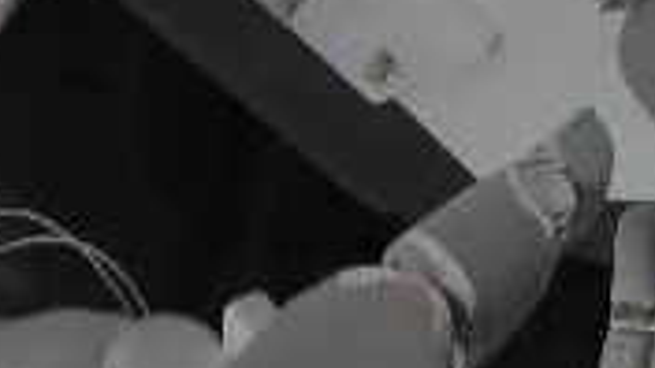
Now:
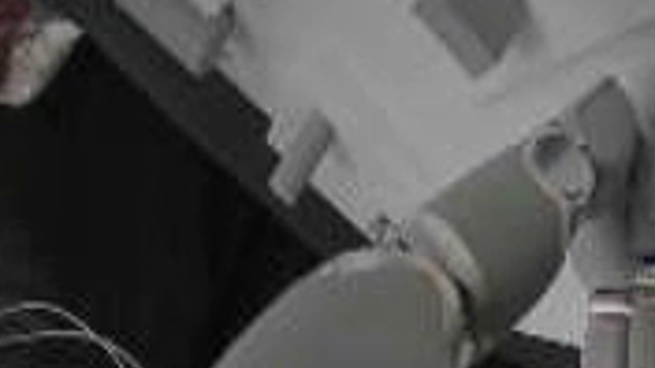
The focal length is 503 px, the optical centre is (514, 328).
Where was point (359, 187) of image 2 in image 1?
[358, 8]
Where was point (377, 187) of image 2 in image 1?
[381, 0]
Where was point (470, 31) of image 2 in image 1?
out of view
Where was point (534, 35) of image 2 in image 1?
out of view
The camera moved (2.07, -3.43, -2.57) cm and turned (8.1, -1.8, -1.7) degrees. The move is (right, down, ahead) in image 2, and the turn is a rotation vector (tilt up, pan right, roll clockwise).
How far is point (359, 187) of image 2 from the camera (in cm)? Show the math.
In image 1: (358, 8)
Lens distortion: too large to triangulate
Depth by eye: about 28.3 cm
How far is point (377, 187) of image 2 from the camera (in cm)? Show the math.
In image 1: (381, 0)
Lens distortion: too large to triangulate
Depth by eye: about 27.1 cm
